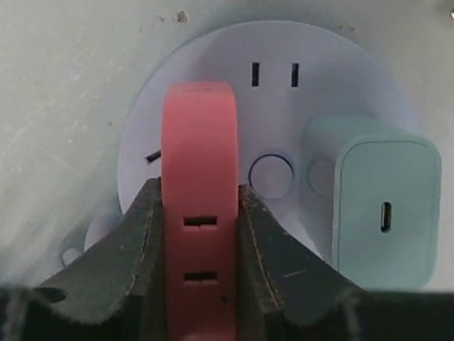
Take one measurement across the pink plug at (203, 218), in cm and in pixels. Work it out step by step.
True size ≈ 1.6 cm
Opposite edges: (164, 218), (237, 218)
Size in the image = 237 − 164 = 73 px
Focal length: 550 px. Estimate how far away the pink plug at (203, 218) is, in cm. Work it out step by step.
Distance from the camera = focal length × true size / size in the image = 550 × 1.6 / 73 = 12.1 cm
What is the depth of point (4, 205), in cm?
20.6
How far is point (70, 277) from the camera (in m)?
0.086
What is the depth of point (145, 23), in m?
0.197
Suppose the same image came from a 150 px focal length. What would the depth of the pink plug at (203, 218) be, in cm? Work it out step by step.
Distance from the camera = focal length × true size / size in the image = 150 × 1.6 / 73 = 3.3 cm
